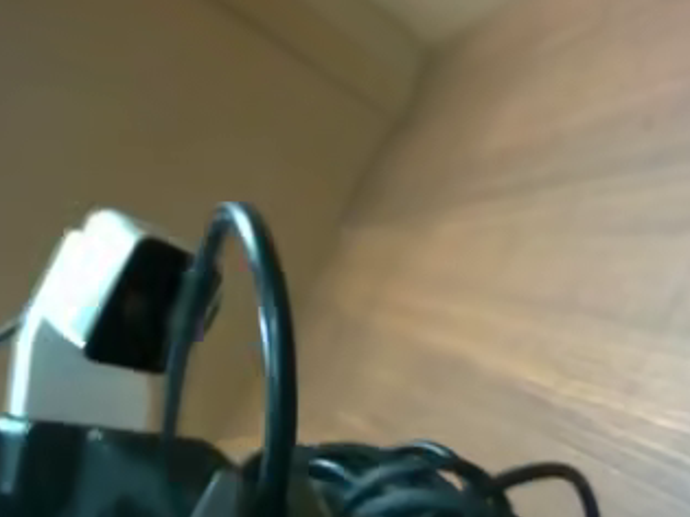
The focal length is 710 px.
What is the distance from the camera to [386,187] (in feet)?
2.71

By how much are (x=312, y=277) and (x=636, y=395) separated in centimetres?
60.5

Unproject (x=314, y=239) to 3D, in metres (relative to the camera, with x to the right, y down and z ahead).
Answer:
(-0.043, -0.025, 0.931)

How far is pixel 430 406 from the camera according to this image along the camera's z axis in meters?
0.49

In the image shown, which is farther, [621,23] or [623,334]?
[621,23]

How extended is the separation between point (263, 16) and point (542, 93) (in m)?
0.45

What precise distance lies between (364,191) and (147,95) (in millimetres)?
301

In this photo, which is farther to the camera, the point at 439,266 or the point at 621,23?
the point at 439,266

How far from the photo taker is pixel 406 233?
2.302 ft

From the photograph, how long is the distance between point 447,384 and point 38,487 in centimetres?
34.2

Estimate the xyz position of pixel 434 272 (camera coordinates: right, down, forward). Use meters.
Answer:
(0.071, 0.011, 0.593)

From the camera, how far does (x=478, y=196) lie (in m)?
0.60

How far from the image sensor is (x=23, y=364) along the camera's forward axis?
8.10 inches

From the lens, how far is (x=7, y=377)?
829 mm

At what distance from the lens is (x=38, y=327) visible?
0.20 meters

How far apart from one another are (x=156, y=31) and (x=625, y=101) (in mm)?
610

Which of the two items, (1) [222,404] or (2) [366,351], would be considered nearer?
(2) [366,351]

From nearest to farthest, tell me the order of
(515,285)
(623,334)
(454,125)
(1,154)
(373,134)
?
(623,334)
(515,285)
(454,125)
(1,154)
(373,134)

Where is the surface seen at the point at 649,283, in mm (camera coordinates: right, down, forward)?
(149, 12, 370)

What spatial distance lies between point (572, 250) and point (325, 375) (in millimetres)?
316

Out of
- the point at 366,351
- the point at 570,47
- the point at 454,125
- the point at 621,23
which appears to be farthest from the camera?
the point at 454,125

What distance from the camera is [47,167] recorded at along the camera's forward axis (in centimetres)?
85.2

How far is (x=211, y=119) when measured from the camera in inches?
35.28
